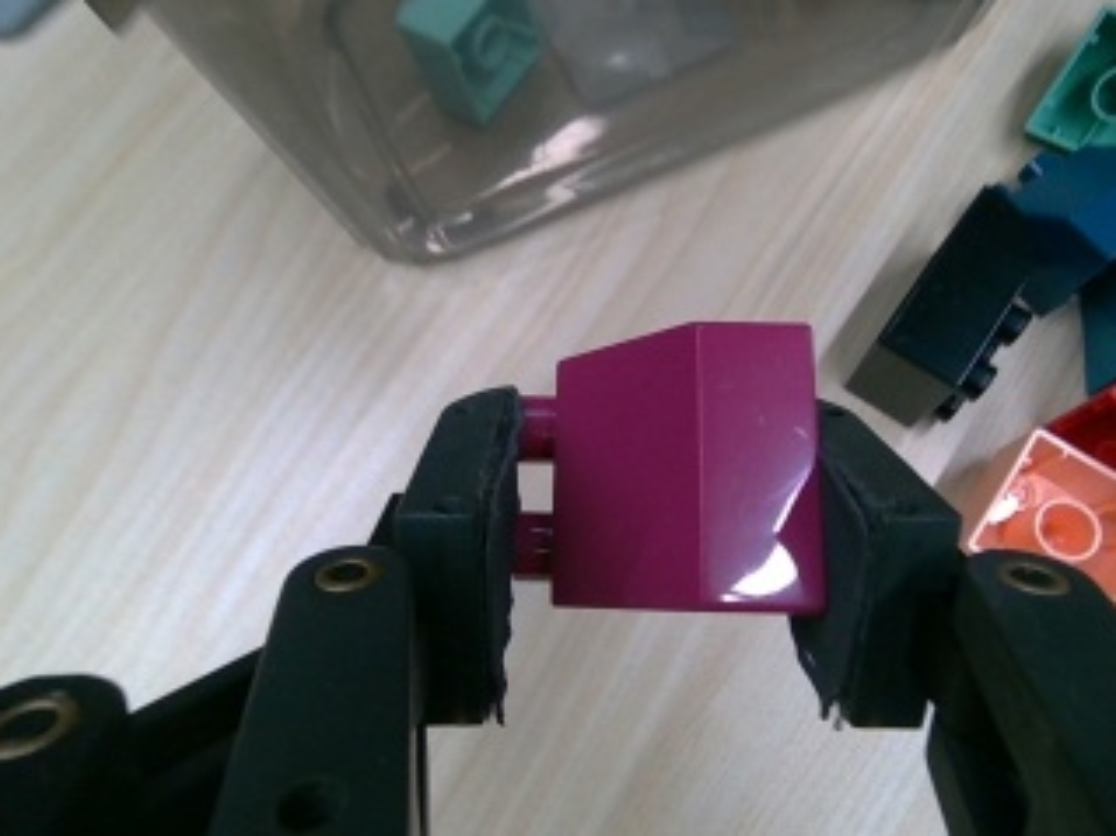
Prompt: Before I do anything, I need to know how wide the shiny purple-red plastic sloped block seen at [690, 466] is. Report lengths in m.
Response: About 0.035 m

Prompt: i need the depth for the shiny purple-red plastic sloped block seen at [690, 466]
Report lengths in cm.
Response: About 9.0 cm

